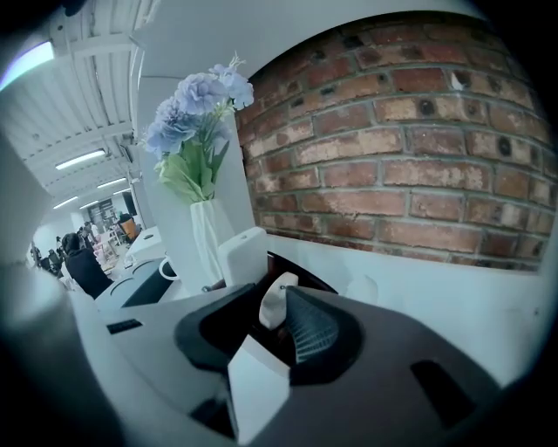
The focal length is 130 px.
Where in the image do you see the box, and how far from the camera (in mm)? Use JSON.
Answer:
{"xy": [301, 269], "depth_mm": 164}

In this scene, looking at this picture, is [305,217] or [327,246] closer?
[327,246]

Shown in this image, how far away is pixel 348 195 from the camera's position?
0.838 ft

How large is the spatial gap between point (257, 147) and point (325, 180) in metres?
0.24

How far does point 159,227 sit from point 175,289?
0.702ft

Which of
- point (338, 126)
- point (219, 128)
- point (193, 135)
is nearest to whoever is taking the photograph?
point (193, 135)

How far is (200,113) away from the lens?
88 mm

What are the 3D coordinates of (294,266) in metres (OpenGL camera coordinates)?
(0.031, -0.059, -0.167)

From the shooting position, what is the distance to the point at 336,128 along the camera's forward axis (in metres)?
0.22

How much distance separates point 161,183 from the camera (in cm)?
19.1

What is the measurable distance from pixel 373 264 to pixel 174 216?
0.38 m

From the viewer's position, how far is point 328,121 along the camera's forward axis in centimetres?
22.5

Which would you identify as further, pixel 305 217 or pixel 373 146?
pixel 305 217

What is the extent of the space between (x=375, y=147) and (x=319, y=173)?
12.9 cm

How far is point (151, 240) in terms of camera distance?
911 millimetres

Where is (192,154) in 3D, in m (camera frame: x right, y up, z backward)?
(-0.095, 0.081, -0.135)

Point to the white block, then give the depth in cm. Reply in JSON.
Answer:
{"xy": [241, 254], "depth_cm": 12.1}

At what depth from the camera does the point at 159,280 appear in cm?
27.9

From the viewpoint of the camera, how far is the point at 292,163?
1.049ft
